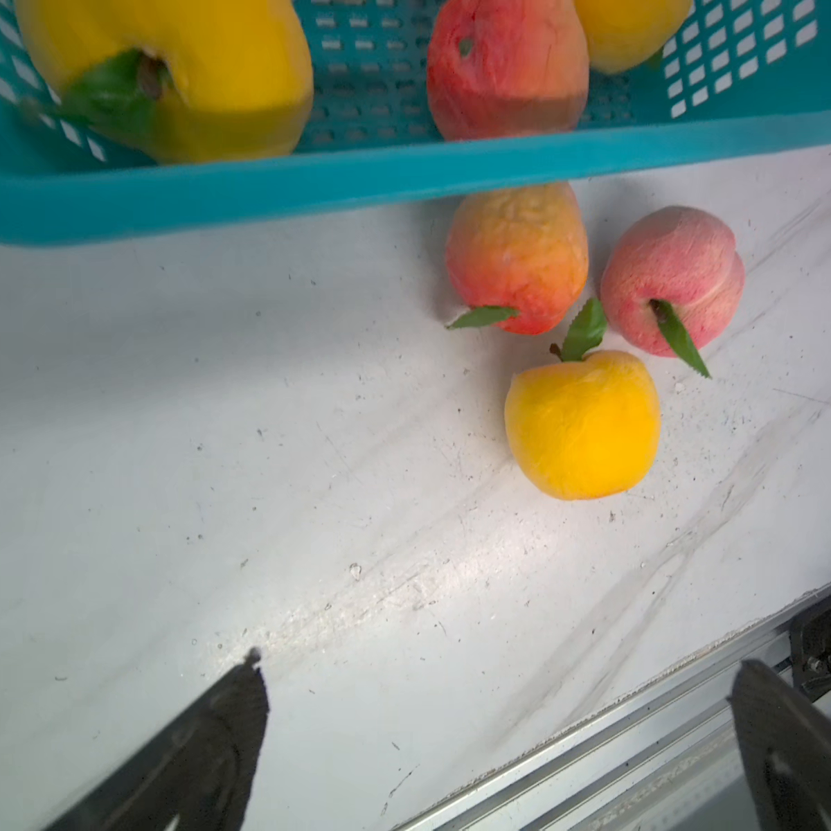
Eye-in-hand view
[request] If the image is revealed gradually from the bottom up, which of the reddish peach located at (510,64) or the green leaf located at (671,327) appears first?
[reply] the green leaf
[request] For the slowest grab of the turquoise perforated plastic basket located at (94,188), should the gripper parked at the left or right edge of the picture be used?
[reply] right
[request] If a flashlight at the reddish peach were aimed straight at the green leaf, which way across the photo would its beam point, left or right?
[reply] right
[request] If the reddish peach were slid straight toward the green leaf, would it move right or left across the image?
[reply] right
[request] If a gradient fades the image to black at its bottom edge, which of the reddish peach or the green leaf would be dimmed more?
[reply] the green leaf
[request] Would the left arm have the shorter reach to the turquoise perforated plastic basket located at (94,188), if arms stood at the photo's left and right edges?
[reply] yes
